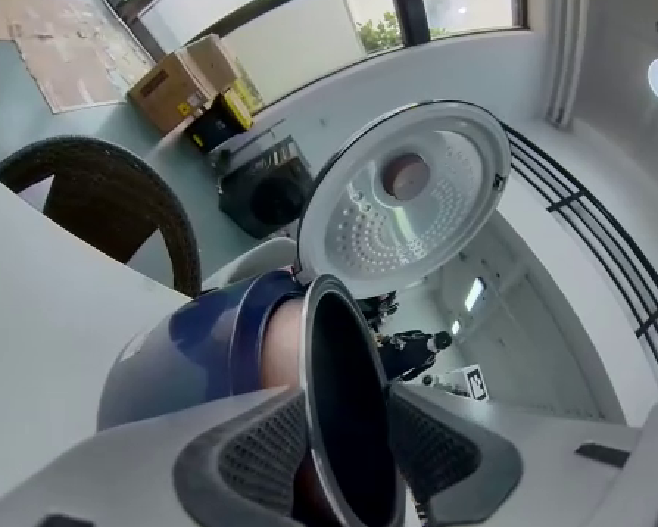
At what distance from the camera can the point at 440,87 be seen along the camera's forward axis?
332.6cm

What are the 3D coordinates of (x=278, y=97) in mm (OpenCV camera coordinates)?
(-908, -2878, 3431)

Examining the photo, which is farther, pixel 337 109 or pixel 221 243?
pixel 337 109

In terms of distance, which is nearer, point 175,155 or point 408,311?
point 175,155

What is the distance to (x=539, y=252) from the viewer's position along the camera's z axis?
224.5 centimetres

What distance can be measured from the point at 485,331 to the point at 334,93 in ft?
24.217

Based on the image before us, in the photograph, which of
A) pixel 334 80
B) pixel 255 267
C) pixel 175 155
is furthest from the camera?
pixel 334 80

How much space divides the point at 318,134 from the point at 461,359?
32.549ft

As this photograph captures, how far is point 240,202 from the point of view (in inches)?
114.99

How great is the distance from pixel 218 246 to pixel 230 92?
2.299m

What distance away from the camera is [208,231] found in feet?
8.502

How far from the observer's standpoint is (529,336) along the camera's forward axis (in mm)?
3527

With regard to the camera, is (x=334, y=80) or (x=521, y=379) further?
(x=521, y=379)

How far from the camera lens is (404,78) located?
3.189 meters

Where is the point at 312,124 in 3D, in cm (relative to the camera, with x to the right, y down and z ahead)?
(-31.2, -241.5, 359.0)

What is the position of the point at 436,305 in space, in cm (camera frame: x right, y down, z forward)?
(472.0, 182.3, 904.3)

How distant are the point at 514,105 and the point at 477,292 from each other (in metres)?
4.532

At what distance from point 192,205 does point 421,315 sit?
9293 mm

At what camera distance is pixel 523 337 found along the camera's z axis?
3748 mm

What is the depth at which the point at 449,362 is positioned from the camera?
843.4 cm

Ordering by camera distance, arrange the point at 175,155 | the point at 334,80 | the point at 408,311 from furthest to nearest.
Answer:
the point at 408,311, the point at 334,80, the point at 175,155

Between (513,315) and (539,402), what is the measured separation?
8.416ft

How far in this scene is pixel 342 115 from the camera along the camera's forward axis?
3572 mm
